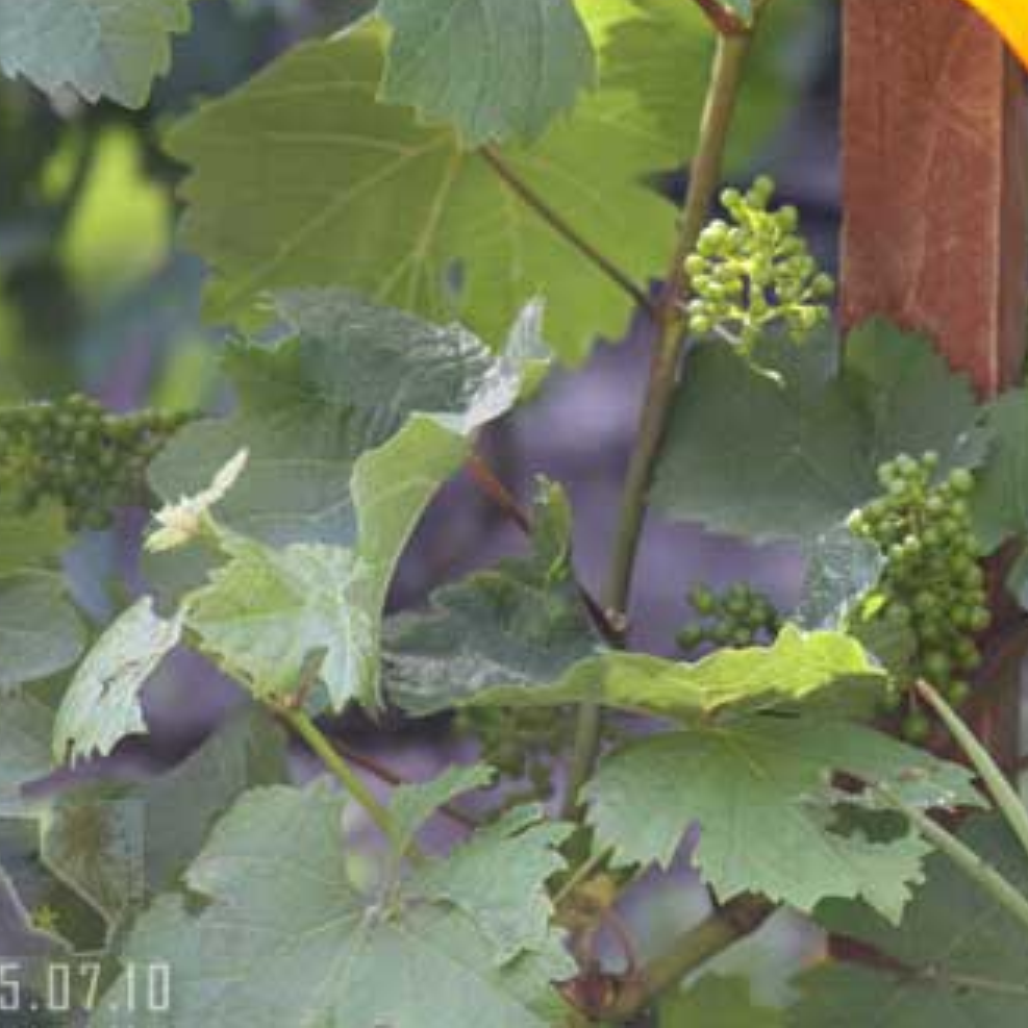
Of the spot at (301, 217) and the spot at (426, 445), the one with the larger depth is the spot at (301, 217).
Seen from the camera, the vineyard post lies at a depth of 101.5 centimetres.
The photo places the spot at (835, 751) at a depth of 90.0 centimetres.
